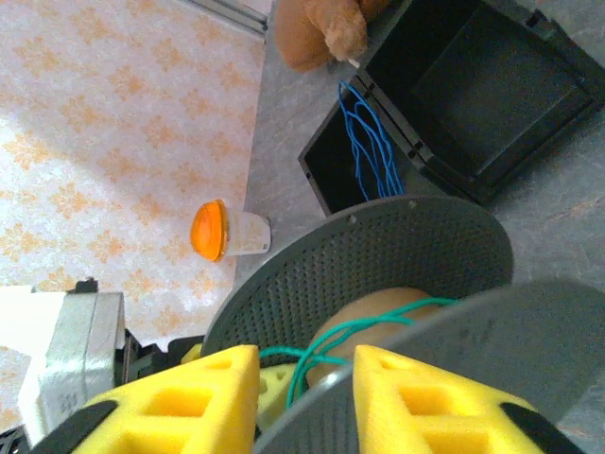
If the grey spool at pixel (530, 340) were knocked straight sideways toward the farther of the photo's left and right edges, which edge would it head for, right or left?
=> left
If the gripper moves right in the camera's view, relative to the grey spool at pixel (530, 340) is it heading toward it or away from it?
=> toward it
